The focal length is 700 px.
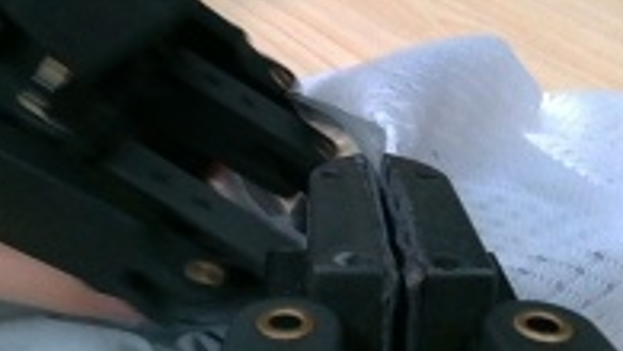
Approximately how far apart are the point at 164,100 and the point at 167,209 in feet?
0.11

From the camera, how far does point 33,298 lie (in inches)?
6.24

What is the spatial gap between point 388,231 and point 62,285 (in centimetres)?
9.5

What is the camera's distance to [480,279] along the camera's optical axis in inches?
2.93

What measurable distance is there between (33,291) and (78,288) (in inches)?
0.40

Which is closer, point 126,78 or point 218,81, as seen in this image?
point 126,78

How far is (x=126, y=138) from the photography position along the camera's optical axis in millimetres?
146

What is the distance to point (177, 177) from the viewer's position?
146 millimetres

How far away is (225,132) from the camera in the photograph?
168 millimetres

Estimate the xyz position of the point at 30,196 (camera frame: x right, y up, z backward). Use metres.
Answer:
(-0.053, -0.004, -0.131)

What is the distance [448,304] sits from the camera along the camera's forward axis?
0.07 meters

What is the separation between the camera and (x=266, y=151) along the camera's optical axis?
17.0 centimetres

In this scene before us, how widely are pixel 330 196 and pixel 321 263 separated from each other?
0.058 ft

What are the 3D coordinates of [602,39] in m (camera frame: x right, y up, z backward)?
(0.144, 0.067, -0.343)

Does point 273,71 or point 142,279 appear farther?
point 273,71

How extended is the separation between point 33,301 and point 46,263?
0.068ft

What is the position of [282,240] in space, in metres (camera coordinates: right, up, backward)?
(-0.006, -0.014, -0.150)

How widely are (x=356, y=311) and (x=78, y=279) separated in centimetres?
8.8

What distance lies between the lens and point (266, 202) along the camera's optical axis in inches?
7.17

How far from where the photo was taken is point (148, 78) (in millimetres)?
154
